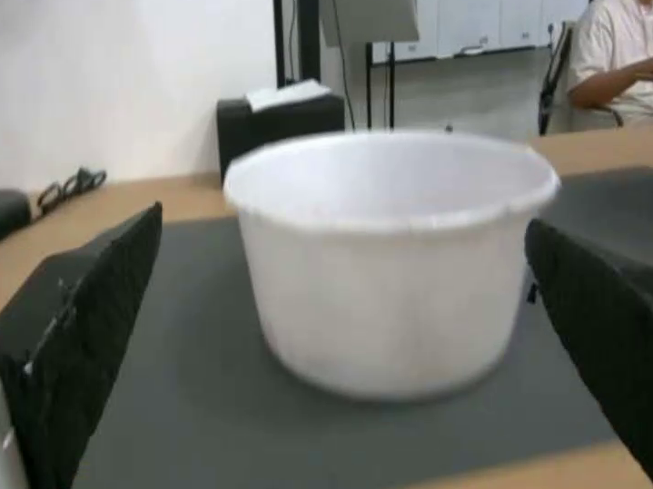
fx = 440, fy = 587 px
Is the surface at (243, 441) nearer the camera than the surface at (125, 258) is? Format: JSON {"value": false}
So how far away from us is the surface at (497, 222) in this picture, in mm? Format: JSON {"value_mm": 249}
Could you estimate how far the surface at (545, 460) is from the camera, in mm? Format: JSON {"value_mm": 246}
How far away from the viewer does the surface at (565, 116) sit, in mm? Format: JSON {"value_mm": 2115}
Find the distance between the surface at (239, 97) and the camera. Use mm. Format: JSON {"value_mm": 783}
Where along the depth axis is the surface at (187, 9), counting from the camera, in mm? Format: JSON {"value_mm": 742}
